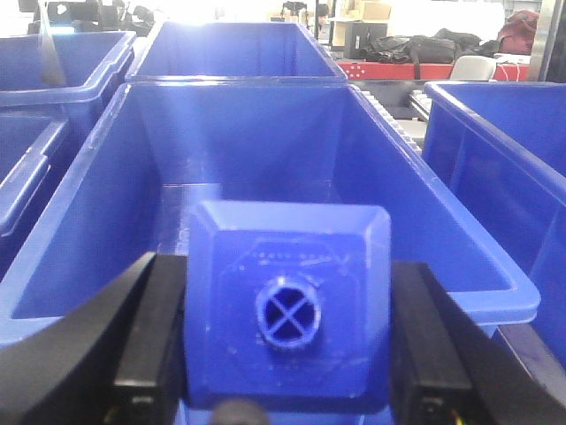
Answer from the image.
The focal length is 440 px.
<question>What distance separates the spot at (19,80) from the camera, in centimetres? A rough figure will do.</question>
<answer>85 centimetres</answer>
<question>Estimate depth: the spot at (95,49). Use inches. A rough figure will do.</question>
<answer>33 inches</answer>
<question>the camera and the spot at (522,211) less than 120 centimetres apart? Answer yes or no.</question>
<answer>Yes</answer>
